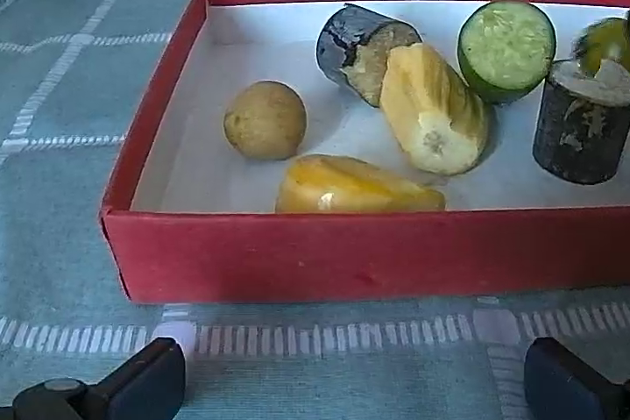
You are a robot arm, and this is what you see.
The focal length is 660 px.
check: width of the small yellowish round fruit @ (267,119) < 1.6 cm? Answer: Nope.
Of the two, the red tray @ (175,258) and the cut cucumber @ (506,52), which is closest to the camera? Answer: The red tray.
